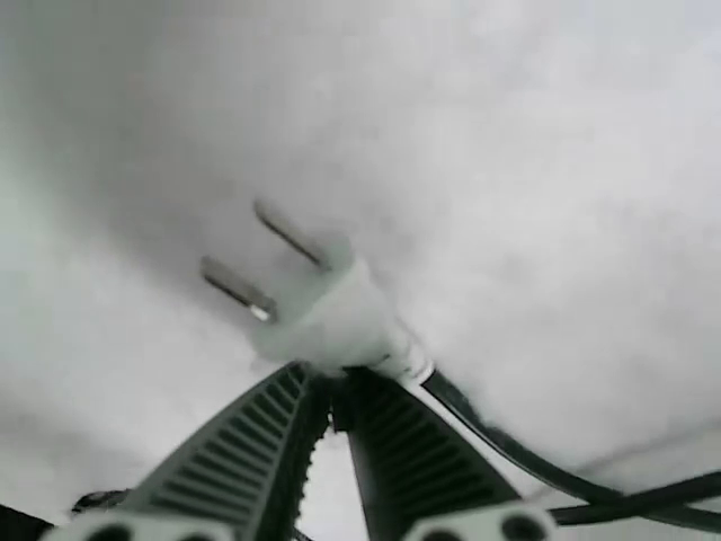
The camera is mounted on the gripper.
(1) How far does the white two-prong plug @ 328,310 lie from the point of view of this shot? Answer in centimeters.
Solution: 11.0 cm
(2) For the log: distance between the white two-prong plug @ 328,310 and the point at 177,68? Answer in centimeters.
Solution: 5.5 cm
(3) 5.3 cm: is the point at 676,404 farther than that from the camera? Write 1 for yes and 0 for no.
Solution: 1
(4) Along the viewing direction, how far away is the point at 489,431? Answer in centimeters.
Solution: 13.8 cm
